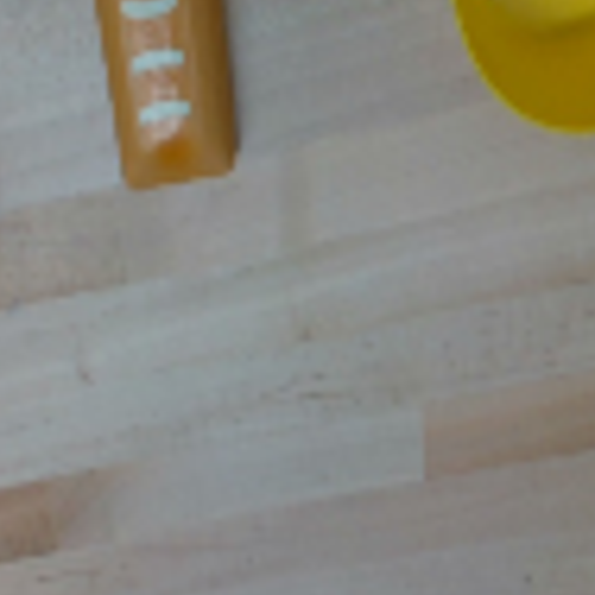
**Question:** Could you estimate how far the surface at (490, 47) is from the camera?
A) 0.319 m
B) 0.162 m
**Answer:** A

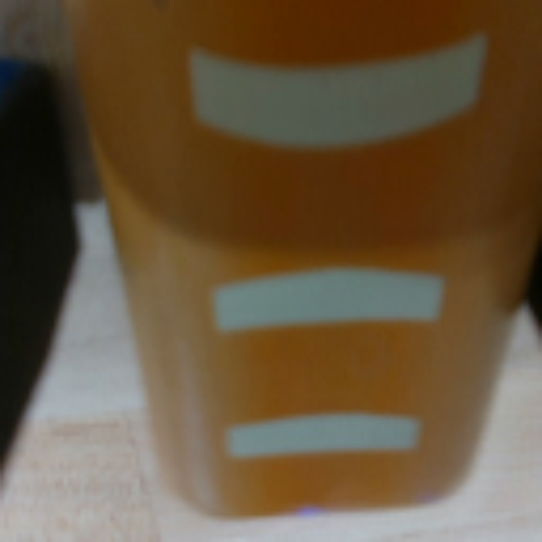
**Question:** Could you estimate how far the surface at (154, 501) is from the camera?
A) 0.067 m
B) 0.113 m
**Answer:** B

